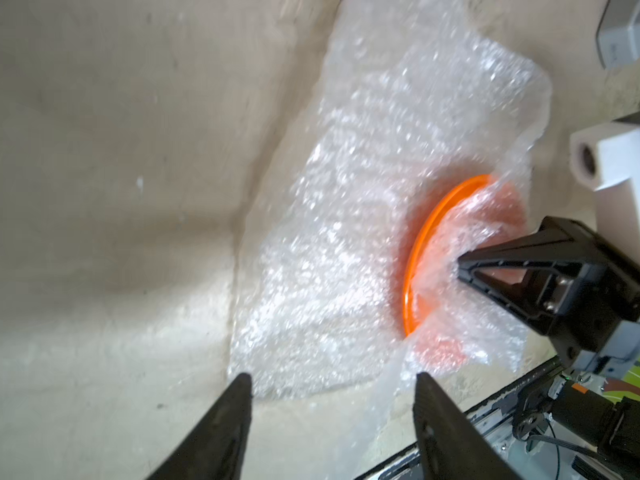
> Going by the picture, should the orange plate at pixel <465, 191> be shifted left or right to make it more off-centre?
Right.
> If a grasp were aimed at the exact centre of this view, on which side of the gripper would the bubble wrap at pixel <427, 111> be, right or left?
Right.
